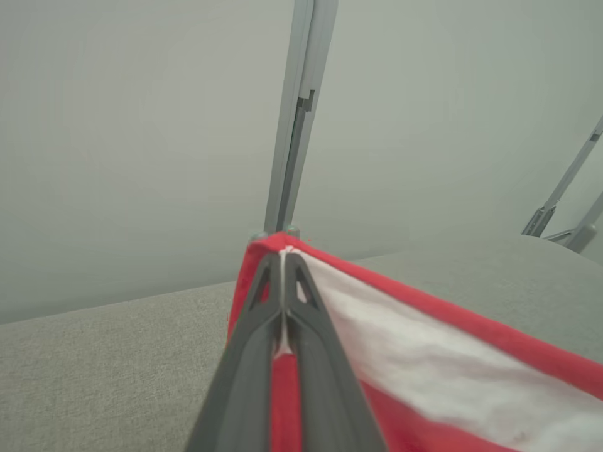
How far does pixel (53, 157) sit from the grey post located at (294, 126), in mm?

Looks like 356 mm.

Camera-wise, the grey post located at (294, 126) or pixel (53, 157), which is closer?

Should be pixel (53, 157).

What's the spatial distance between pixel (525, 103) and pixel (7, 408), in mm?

About 1015 mm apart.

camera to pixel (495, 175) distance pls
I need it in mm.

Approximately 878 mm.

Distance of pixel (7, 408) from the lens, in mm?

It's about 161 mm away.

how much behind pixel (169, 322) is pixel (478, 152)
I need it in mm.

Estimated 560 mm.

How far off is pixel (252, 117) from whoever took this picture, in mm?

I'd say 485 mm.

